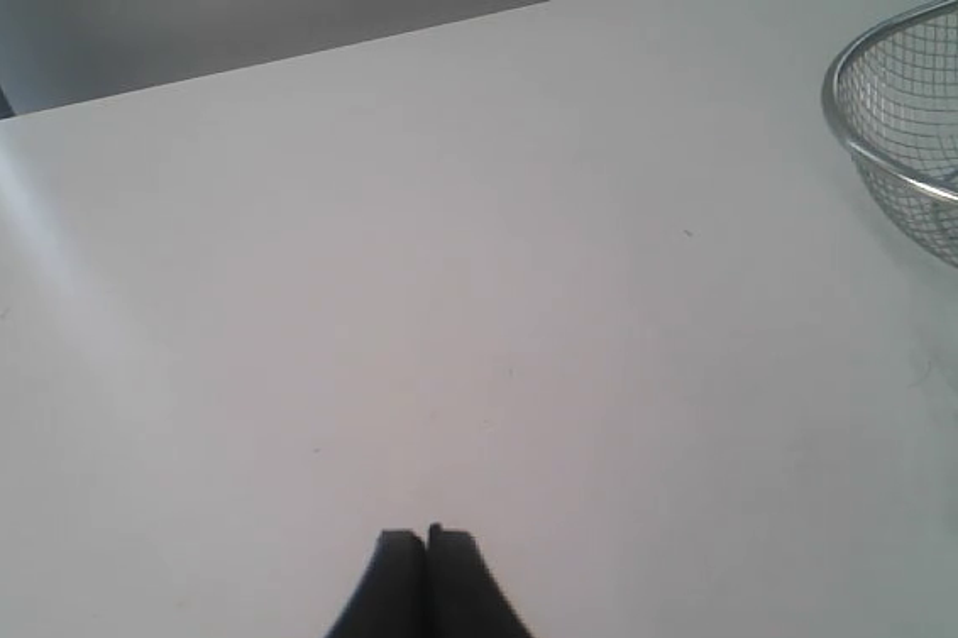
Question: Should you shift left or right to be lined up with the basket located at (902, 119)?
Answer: right

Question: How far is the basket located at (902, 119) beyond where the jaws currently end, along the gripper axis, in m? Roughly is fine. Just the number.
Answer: 0.32

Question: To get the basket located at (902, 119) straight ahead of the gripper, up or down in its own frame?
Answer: up

